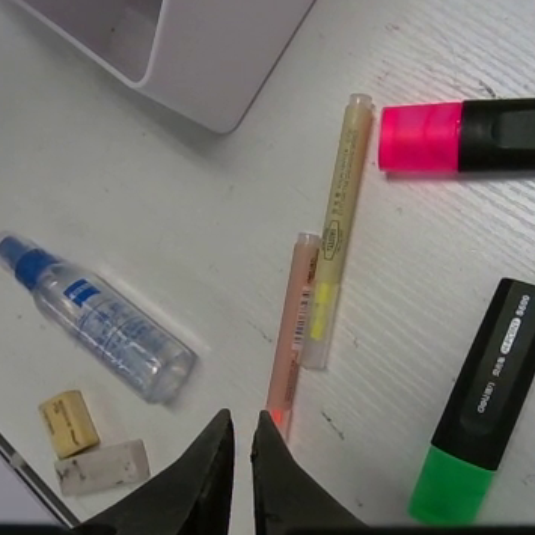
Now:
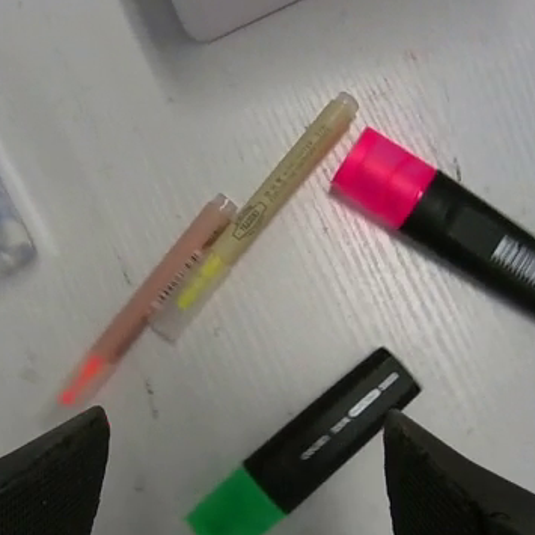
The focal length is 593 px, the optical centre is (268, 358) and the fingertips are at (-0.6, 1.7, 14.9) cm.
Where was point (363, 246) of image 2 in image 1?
[439, 203]
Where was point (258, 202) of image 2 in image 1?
[331, 221]
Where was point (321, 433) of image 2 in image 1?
[485, 382]
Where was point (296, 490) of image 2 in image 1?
[492, 444]
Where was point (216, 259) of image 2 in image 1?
[323, 285]
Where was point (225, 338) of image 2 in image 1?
[365, 344]
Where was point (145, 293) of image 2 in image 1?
[284, 341]
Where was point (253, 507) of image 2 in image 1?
[461, 476]
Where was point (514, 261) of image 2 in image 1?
out of view
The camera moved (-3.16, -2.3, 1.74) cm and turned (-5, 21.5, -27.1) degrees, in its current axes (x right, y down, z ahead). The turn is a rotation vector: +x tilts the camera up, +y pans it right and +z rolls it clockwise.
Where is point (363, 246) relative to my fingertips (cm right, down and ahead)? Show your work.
Match in image 1: (439, 203)
Lens distortion: small
Corrected for the turn = (439, 203) rotated by (5, -21.5, 27.1) degrees = (282, 200)
Disparity in x = 282 − 363 = -81 px
Pixels from centre = 282 − 268 = 14 px
Depth = (focal length × move right − pixels from centre × move ahead) ÷ disparity = (593 × (-3.16) − 14 × 1.74) ÷ (-81) = (-1873.88 − 24.36) ÷ (-81) = -1898.24 ÷ (-81) = 23.4 cm
Right of the camera = (x − centre x) × depth ÷ focal length = (363 − 268) × 23.4 ÷ 593 = 3.7 cm
Down from the camera = (y − centre y) × depth ÷ focal length = (246 − 358) × 23.4 ÷ 593 = -4.4 cm
From the fingertips = (right, down, depth) − fingertips = (3.7, -4.4, 23.4) − (-0.6, 1.7, 14.9) = (4.3, -6.1, 8.5) cm
Would closing now pinch that exact spot? no
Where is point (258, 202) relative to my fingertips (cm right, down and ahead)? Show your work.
Match in image 1: (331, 221)
Lens distortion: small
Corrected for the turn = (331, 221) rotated by (5, -21.5, 27.1) degrees = (183, 157)
Disparity in x = 183 − 258 = -75 px
Pixels from centre = 183 − 268 = -85 px
Depth = (focal length × move right − pixels from centre × move ahead) ÷ disparity = (593 × (-3.16) − (-85) × 1.74) ÷ (-75) = (-1873.88 − (-147.9)) ÷ (-75) = -1725.98 ÷ (-75) = 23.0 cm
Right of the camera = (x − centre x) × depth ÷ focal length = (258 − 268) × 23.0 ÷ 593 = -0.4 cm
Down from the camera = (y − centre y) × depth ÷ focal length = (202 − 358) × 23.0 ÷ 593 = -6.1 cm
From the fingertips = (right, down, depth) − fingertips = (-0.4, -6.1, 23.0) − (-0.6, 1.7, 14.9) = (0.2, -7.8, 8.1) cm
Would closing now pinch that exact spot? no
